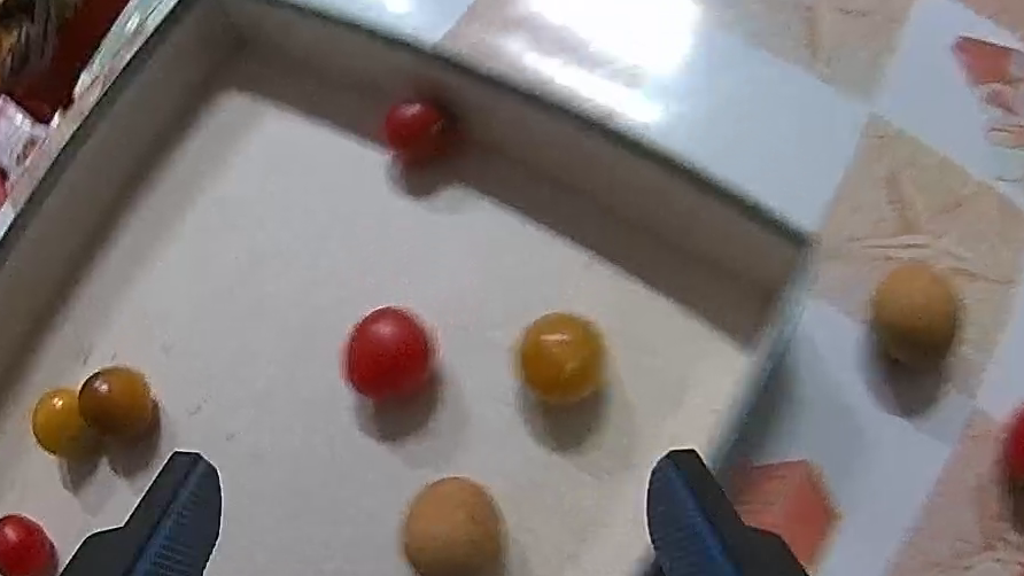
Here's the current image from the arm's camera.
<question>If the red tomato at (388, 349) stays put, which way does the shallow white tray at (222, 215) go to reach it, right or left?
Options: right | left</question>
<answer>right</answer>
<question>Does the tan round fruit at (451, 526) appear to the left or to the right of the shallow white tray at (222, 215) in the frame?
Options: right | left</question>
<answer>right</answer>
<question>Which is it in the photo: is the red tomato at (388, 349) up or down from the tan round fruit at (451, 526)?
Options: down | up</question>
<answer>up</answer>
<question>So the gripper opens to 4.8 centimetres. Is the red tomato at (388, 349) narrow enough for it?
Options: No | Yes</question>
<answer>Yes</answer>
<question>depth check: moving the tan round fruit at (451, 526) to the shallow white tray at (222, 215), does it go closer to the camera or farther from it?
Options: closer | farther</question>
<answer>farther</answer>
